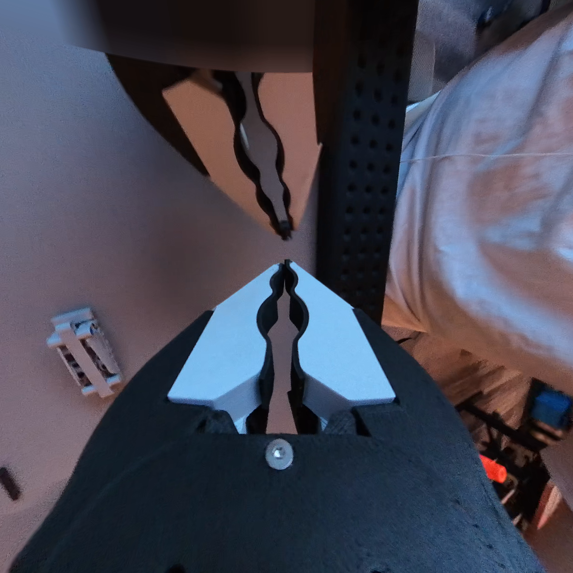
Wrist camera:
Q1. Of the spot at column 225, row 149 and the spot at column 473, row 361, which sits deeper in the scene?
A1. I think the spot at column 473, row 361.

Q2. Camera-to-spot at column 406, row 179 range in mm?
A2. About 283 millimetres from the camera.

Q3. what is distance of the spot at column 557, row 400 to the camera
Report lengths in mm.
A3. Roughly 2789 millimetres from the viewpoint.

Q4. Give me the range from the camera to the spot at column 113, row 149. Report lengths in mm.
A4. Estimated at 169 millimetres.

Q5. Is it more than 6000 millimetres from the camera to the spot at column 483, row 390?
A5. no

